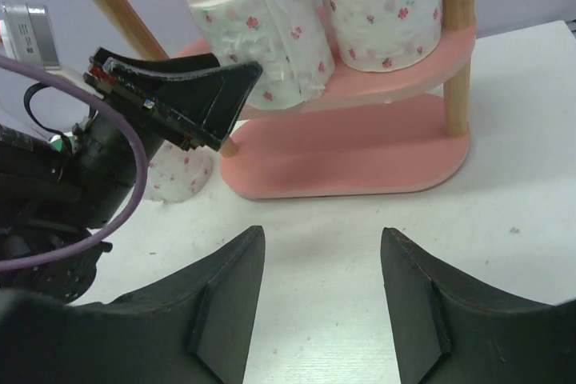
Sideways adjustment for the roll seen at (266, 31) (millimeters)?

Maybe 49 mm to the left.

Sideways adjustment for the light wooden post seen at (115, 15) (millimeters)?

Maybe 206 mm to the left.

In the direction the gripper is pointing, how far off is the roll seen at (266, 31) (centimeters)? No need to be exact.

21 cm in the pointing direction.

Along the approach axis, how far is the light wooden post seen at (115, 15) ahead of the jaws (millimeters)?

Something like 268 mm.

